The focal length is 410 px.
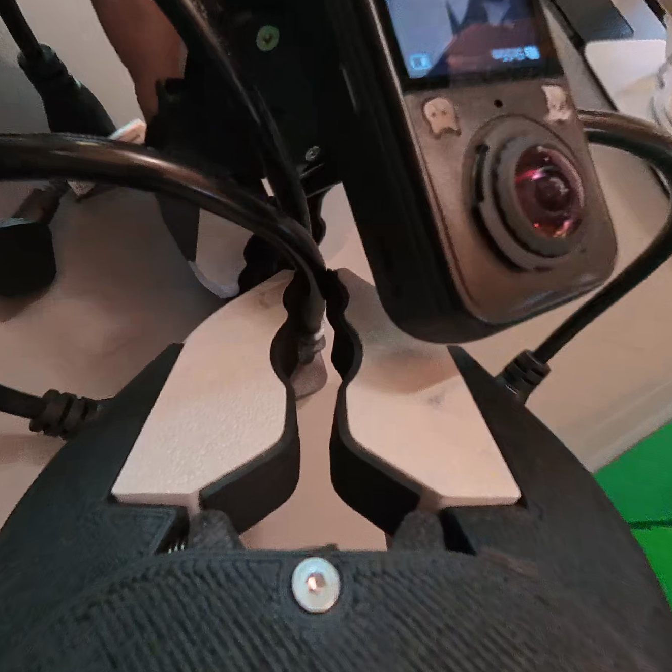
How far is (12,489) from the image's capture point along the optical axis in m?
0.183

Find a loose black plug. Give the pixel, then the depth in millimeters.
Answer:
(7, 255), 174 millimeters

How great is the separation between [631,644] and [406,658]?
1.10 inches

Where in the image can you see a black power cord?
(39, 157)

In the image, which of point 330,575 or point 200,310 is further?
point 200,310

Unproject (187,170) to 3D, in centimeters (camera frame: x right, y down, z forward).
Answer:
(-3.0, -3.4, 7.8)

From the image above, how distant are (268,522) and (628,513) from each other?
0.172 meters

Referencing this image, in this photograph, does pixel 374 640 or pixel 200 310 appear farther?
pixel 200 310

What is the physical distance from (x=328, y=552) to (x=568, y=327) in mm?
194

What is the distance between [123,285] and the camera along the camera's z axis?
0.714 feet

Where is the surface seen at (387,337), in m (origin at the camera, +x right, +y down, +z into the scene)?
(0.012, -0.001, 0.098)

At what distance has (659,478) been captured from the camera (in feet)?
0.754

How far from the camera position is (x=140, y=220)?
9.01 inches

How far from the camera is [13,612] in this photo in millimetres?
52

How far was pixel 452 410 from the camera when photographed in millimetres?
81

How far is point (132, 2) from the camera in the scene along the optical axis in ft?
0.363

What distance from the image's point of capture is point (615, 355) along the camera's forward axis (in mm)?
318

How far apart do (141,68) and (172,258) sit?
11.8 centimetres
